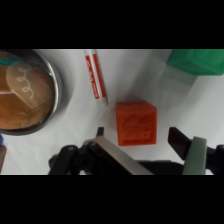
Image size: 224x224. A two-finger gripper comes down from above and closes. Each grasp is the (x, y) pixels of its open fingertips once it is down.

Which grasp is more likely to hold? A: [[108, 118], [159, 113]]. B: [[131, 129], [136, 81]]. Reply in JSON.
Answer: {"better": "A", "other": "finger_hits_object"}

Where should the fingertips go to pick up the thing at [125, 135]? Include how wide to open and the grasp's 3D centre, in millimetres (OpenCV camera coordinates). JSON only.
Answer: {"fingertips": [[111, 122], [157, 120]], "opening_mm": 77, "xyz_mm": [36, 13, 200]}

